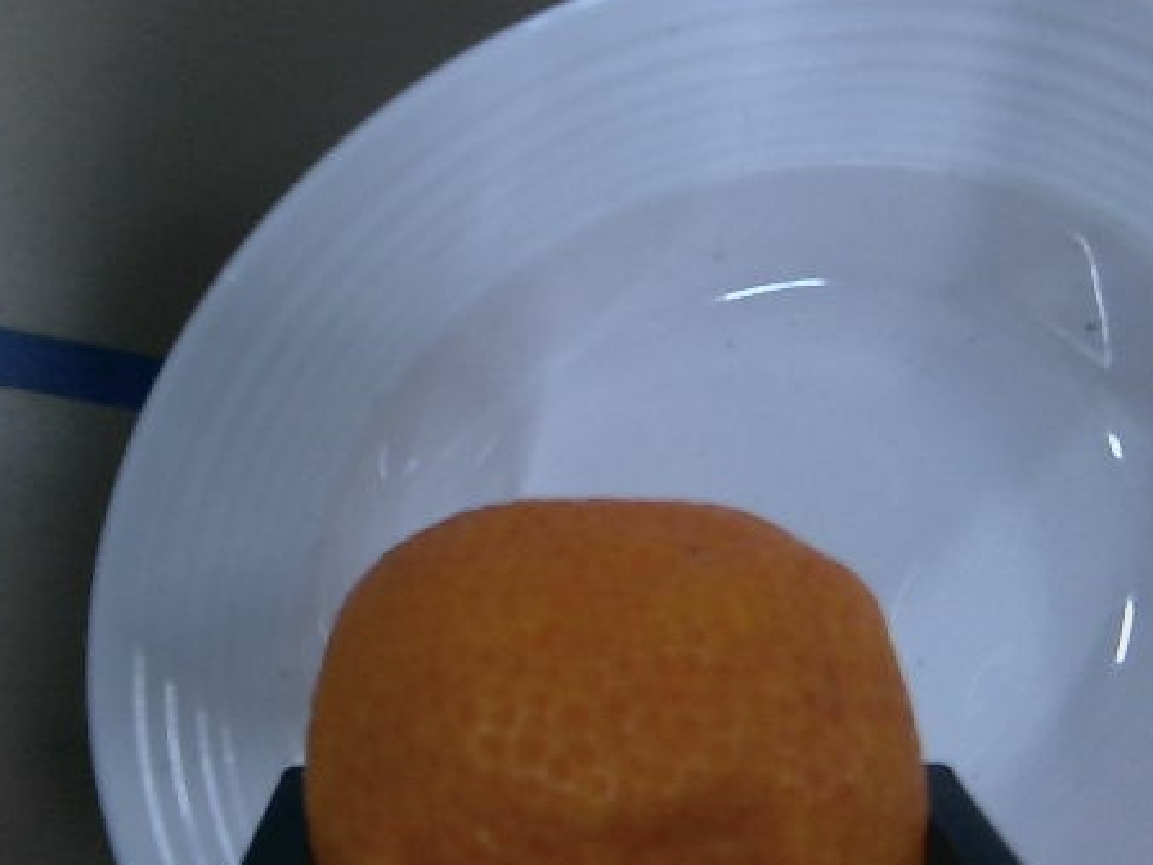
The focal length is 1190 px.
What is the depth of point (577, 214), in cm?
17.2
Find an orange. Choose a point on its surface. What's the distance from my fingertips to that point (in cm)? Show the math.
Where the fingertips would meet: pixel (606, 821), depth: about 16.0 cm
Orange: pixel (626, 765), depth: about 12.0 cm
Forward = object depth - fingertip depth = 12.0 - 16.0 = -4.0 cm
Right of the fingertips: about -0.1 cm
Down from the fingertips: about -2.0 cm
Total distance = sqrt(forward^2 + right^2 + down^2) = sqrt((-4.0)^2 + (-0.1)^2 + (-2.0)^2) = 4.5 cm
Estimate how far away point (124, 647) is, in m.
0.18
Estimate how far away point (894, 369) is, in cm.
19.4
